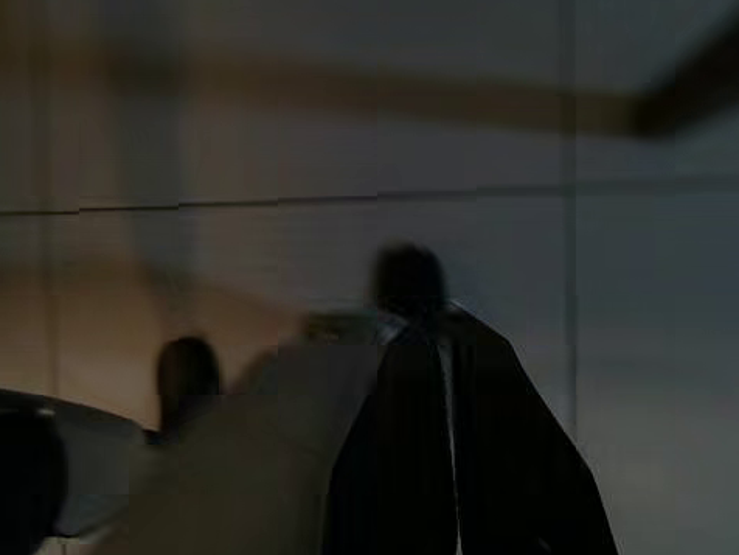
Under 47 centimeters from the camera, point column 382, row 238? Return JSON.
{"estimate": false}
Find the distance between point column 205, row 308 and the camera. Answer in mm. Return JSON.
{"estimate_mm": 680}
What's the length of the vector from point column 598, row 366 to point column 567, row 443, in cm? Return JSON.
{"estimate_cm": 60.2}
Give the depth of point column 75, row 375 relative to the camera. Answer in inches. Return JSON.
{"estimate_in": 27.9}
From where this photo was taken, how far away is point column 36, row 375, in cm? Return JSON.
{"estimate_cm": 71.7}
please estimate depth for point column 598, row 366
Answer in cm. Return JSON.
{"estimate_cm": 63.3}
